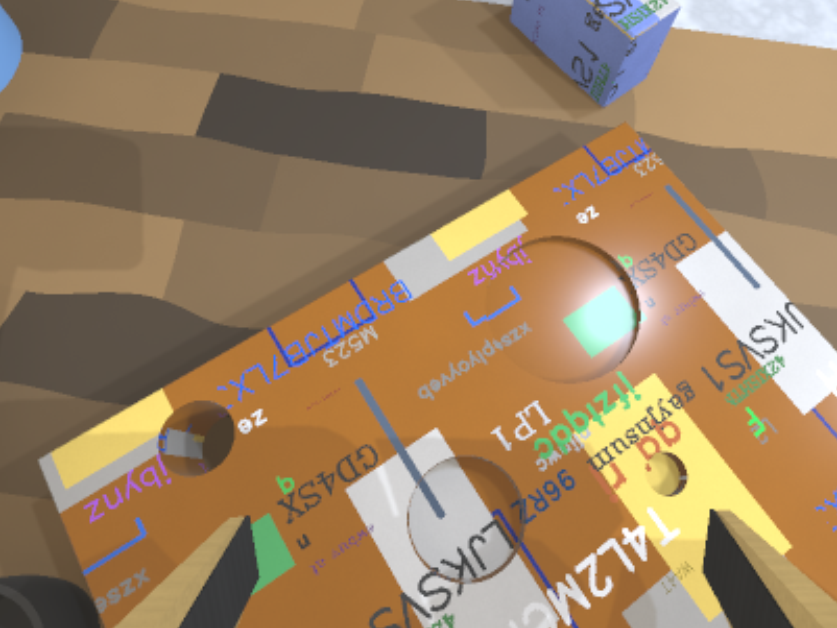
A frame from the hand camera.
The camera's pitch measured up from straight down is 19°.
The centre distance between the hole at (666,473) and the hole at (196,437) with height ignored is 13 cm.
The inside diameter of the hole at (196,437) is 2 cm.
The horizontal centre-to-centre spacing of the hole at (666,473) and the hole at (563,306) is 5 cm.
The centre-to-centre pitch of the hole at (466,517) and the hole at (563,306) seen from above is 6 cm.
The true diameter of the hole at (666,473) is 1 cm.
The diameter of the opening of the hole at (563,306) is 5 cm.
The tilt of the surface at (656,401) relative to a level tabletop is 0°.
